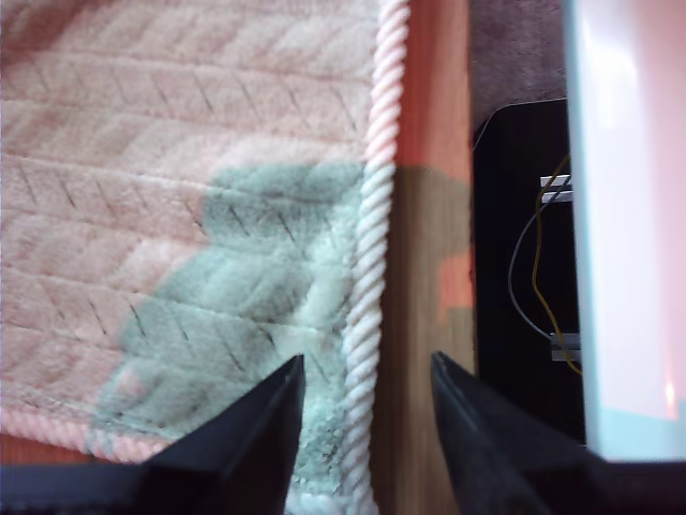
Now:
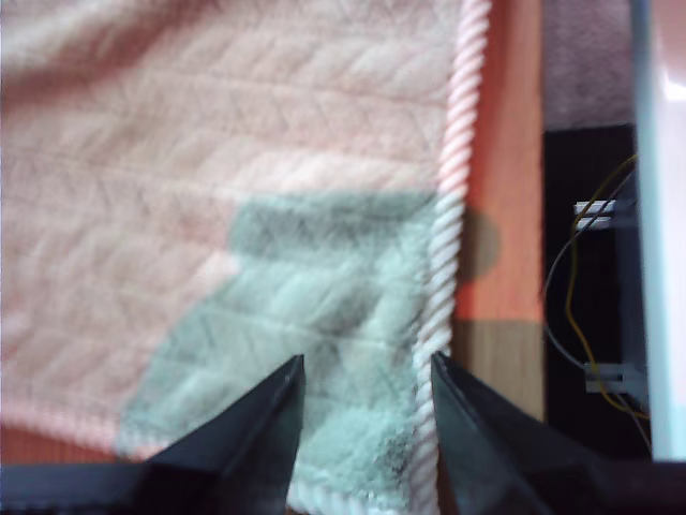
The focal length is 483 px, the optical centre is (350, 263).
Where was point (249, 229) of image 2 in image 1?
[176, 215]
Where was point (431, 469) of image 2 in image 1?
[362, 452]
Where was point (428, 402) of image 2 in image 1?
[358, 387]
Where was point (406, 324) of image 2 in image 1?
[335, 308]
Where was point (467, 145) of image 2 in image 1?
[393, 121]
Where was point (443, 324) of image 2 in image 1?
[372, 307]
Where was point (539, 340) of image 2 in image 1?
[470, 319]
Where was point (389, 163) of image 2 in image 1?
[317, 144]
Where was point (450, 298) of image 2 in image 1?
[379, 281]
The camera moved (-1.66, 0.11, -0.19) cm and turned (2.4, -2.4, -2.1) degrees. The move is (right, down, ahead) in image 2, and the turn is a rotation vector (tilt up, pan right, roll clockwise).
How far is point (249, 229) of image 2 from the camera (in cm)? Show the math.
In image 1: (176, 215)
Lens distortion: small
Corrected for the turn = (176, 215) rotated by (-2.4, 2.4, 2.1) degrees = (201, 230)
Shift in x = 201 - 249 = -48 px
Pixels from centre = 201 - 350 = -149 px
Depth = (focal length * move right - pixels from centre * move ahead) / shift = (483 * (-1.66) - (-149) * (-0.19)) / (-48) = (-801.78 - 28.31) / (-48) = -830.09 / (-48) = 17.3 cm
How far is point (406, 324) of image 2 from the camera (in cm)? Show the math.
In image 1: (335, 308)
Lens distortion: small
Corrected for the turn = (335, 308) rotated by (-2.4, 2.4, 2.1) degrees = (353, 328)
Shift in x = 353 - 406 = -53 px
Pixels from centre = 353 - 350 = 3 px
Depth = (focal length * move right - pixels from centre * move ahead) / shift = (483 * (-1.66) - 3 * (-0.19)) / (-53) = (-801.78 - (-0.57)) / (-53) = -801.21 / (-53) = 15.1 cm
